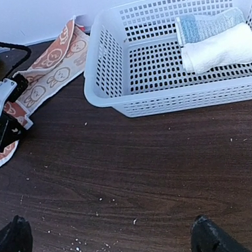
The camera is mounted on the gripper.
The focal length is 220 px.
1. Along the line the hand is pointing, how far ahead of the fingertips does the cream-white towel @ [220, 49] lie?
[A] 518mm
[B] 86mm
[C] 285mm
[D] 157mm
C
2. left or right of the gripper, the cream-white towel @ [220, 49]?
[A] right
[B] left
A
